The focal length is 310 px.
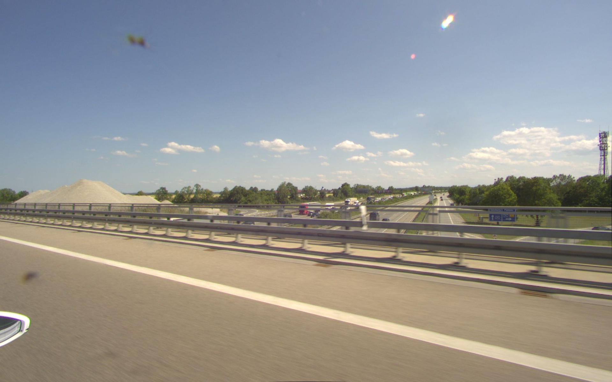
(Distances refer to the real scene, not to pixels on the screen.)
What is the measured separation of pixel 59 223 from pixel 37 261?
13.5 metres

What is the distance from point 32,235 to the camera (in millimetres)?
13209

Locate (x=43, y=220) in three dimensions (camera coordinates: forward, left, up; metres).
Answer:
(20.72, 17.40, -1.50)

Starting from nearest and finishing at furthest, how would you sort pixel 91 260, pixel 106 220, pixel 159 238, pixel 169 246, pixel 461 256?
pixel 461 256
pixel 91 260
pixel 169 246
pixel 159 238
pixel 106 220

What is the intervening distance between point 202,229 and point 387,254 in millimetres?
6394

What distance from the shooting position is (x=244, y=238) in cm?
1093

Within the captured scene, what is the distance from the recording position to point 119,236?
12.8 meters

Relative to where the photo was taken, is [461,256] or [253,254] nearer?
[461,256]

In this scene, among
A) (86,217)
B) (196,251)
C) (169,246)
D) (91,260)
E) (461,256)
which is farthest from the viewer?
(86,217)

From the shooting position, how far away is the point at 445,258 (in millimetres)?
7214

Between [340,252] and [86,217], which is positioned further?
[86,217]

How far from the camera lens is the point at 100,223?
17.5 metres

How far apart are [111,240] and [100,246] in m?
1.65

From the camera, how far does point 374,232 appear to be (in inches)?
341

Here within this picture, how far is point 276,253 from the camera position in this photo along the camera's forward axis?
27.2 ft

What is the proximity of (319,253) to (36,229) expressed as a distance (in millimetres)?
16328

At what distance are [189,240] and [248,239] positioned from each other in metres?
2.12

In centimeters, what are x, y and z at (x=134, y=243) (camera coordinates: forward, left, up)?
(1097, 601, -155)

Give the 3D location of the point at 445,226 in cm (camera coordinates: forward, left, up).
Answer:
(665, -295, -60)

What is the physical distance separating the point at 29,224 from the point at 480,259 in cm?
2377

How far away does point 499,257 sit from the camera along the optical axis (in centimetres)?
599

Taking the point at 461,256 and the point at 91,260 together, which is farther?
the point at 91,260

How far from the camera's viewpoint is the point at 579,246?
17.2 ft
